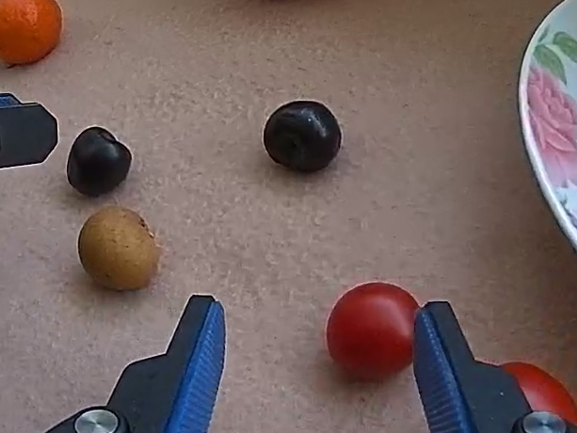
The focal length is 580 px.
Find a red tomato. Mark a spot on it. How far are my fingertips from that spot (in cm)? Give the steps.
Where the fingertips would meet: at (317, 328), depth ~ 12.9 cm
Red tomato: at (368, 331), depth ~ 13.6 cm
Forward = object depth - fingertip depth = 13.6 - 12.9 = 0.7 cm
Right of the fingertips ~ 1.2 cm
Down from the fingertips ~ 0.3 cm
Straight-line distance = sqrt(forward**2 + right**2 + down**2) = sqrt(0.7**2 + 1.2**2 + 0.3**2) = 1.4 cm
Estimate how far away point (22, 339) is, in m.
0.161
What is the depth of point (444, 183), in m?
0.183
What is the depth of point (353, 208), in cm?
18.1
